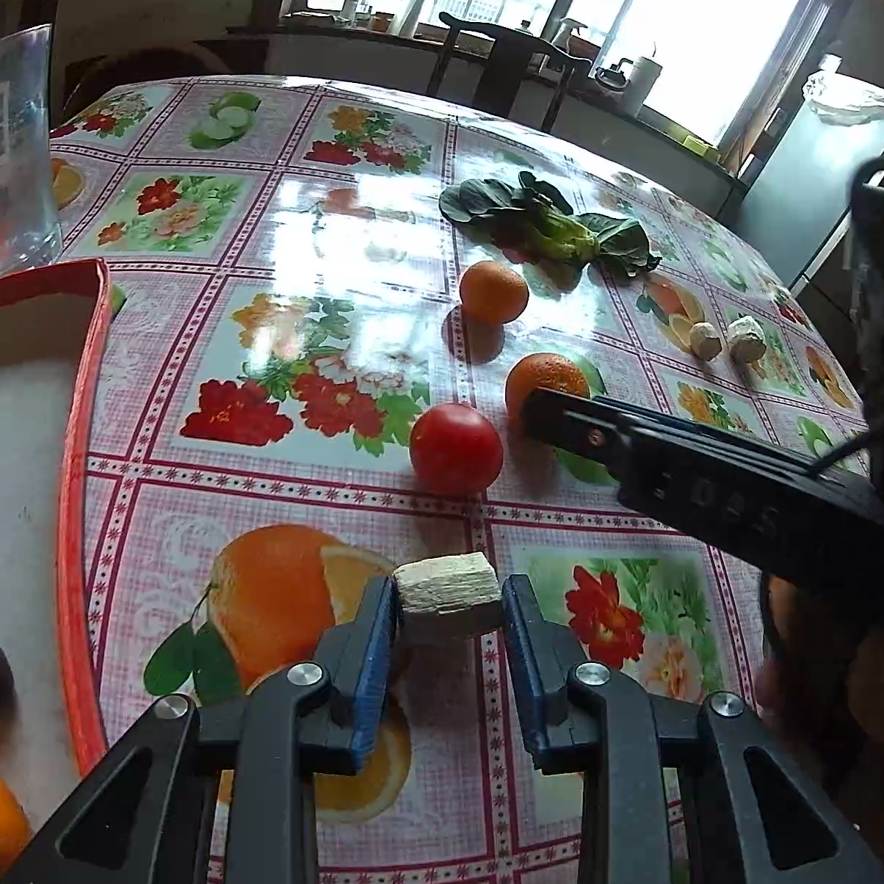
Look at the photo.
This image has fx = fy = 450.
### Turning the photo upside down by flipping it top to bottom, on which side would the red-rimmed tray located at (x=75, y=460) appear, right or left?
left

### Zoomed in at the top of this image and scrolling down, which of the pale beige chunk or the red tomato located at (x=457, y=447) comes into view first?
the red tomato

